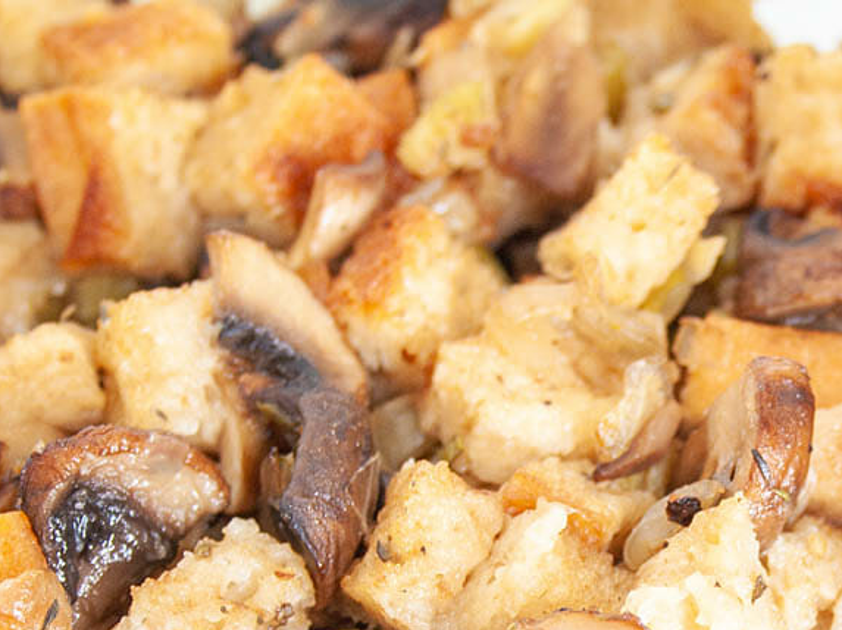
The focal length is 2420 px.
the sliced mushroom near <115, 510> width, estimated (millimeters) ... 19
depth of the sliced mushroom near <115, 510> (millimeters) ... 244
